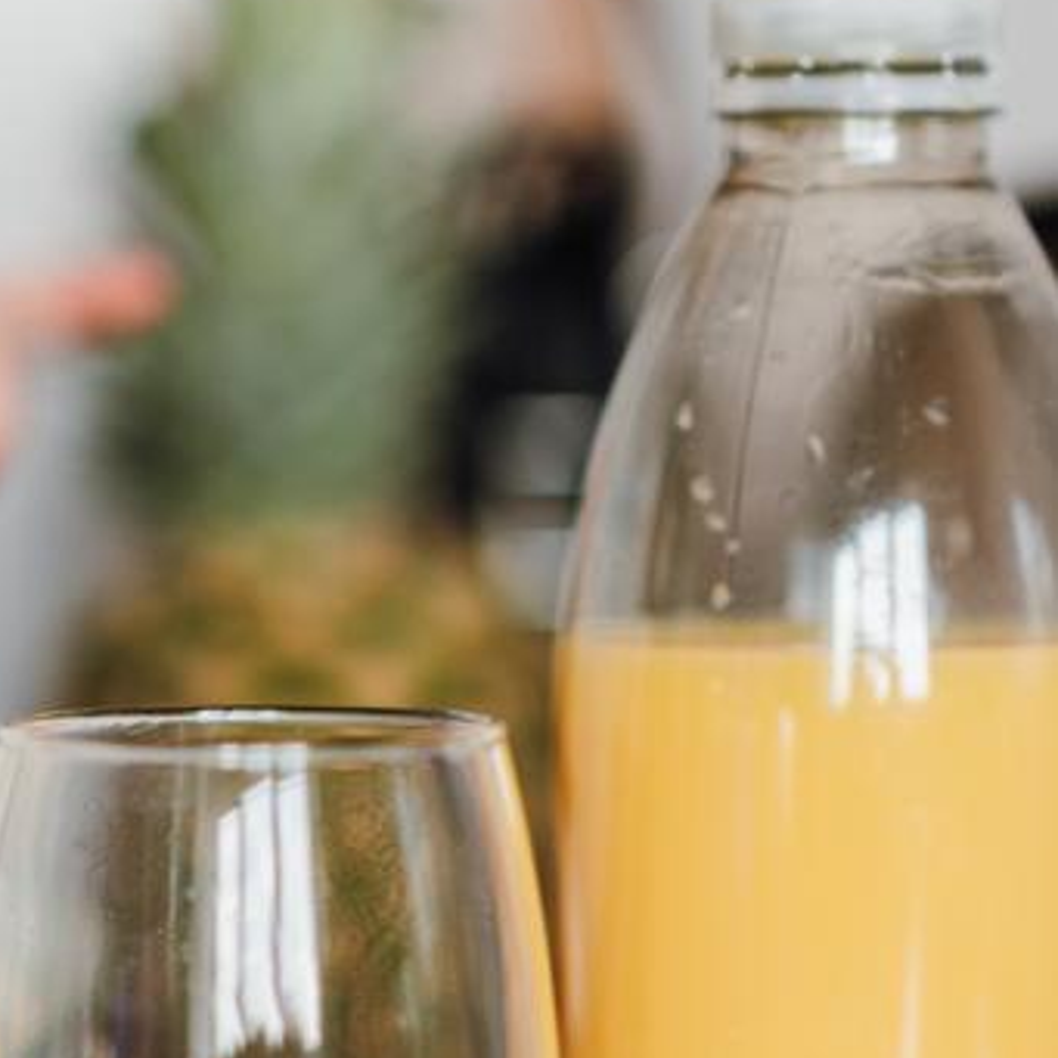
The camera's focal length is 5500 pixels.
measured depth of the silver bottle cap seen at x=854, y=48: 25 inches.
